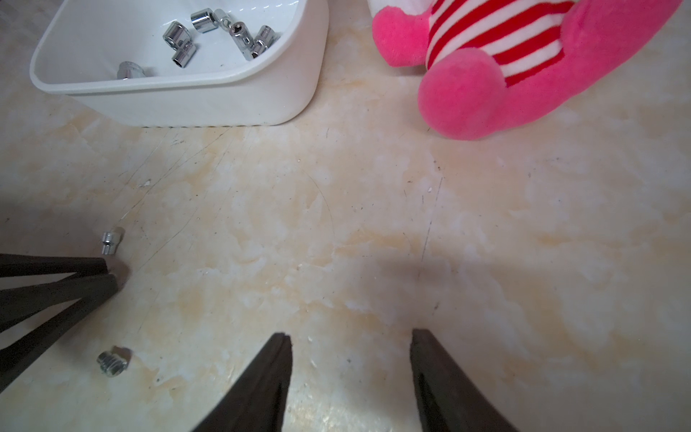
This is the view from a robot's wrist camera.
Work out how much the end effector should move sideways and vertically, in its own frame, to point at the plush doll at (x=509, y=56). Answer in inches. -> right: 3.4, up: 3.9
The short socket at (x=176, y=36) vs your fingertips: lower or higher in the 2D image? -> higher
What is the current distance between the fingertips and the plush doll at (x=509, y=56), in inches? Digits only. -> 6.3
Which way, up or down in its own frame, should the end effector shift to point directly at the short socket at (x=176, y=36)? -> up
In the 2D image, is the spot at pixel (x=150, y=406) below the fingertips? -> yes
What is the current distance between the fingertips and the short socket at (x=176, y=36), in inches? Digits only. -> 13.3
